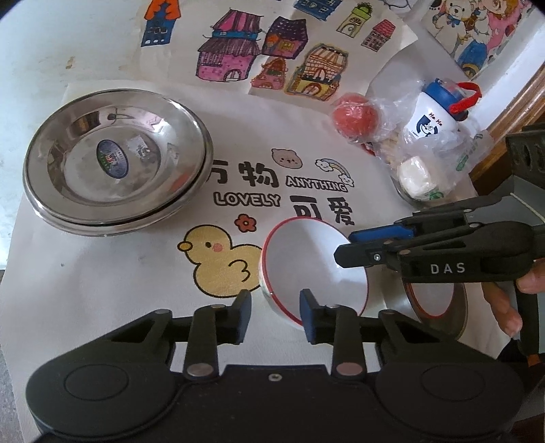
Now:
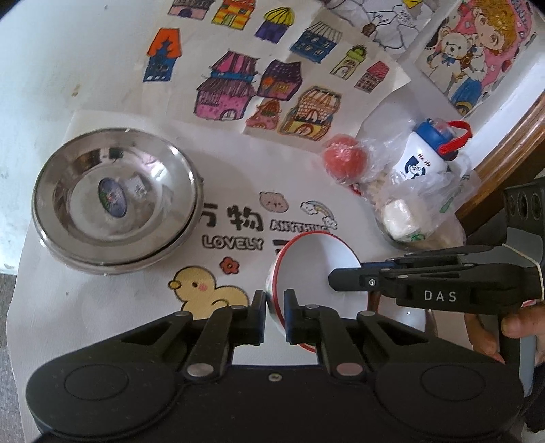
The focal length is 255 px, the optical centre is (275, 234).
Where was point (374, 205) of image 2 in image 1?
[389, 164]
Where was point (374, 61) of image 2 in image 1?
[380, 19]
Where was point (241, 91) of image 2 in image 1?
[245, 49]
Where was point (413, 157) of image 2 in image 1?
[424, 117]
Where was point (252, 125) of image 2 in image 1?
[258, 86]
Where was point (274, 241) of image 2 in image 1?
[291, 197]
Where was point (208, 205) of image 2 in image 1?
[218, 162]
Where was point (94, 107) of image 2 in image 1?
[90, 78]
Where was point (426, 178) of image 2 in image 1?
[440, 136]
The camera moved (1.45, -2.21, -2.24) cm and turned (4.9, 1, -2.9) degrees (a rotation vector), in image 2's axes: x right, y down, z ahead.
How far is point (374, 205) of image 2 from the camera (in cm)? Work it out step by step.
Same point in image 1: (389, 164)
Lens distortion: too large to triangulate
Estimated depth ≈ 39.2 cm
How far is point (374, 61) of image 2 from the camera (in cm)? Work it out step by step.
Same point in image 1: (380, 19)
Lens distortion: too large to triangulate
Estimated depth ≈ 29.9 cm
